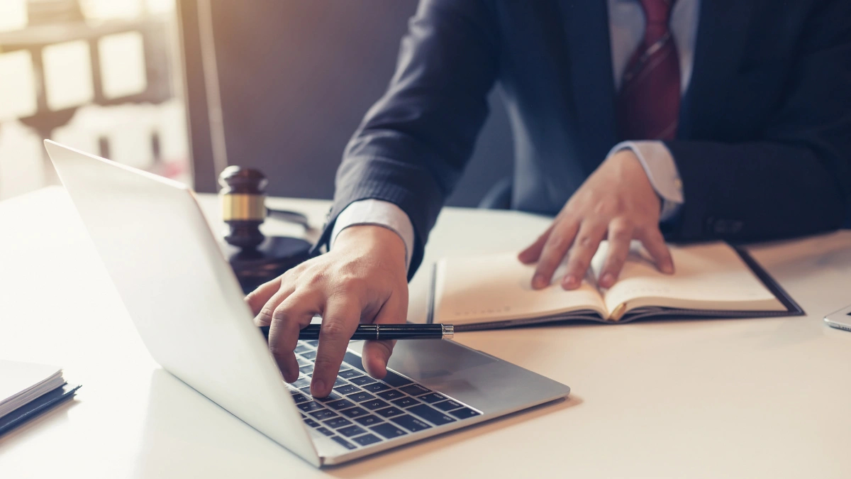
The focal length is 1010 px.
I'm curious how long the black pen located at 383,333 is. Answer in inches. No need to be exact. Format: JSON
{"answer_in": 6}
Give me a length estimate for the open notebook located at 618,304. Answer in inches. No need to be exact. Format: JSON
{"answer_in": 12}
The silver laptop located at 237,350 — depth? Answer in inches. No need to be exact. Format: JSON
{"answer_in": 24}
